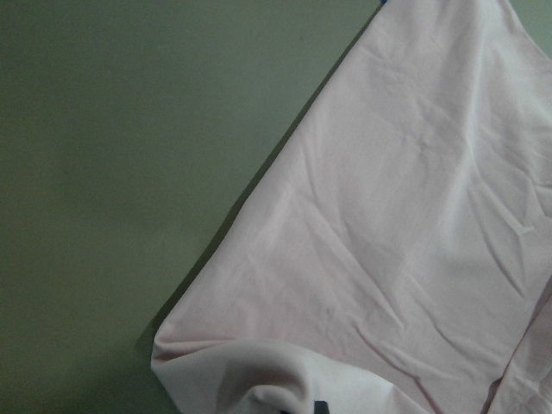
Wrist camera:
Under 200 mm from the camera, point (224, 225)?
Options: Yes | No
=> No
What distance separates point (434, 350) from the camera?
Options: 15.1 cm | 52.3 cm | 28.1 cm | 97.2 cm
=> 28.1 cm
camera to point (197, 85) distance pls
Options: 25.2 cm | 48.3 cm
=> 25.2 cm
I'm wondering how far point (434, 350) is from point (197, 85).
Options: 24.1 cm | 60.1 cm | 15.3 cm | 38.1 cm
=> 24.1 cm
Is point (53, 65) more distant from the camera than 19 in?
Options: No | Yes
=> No
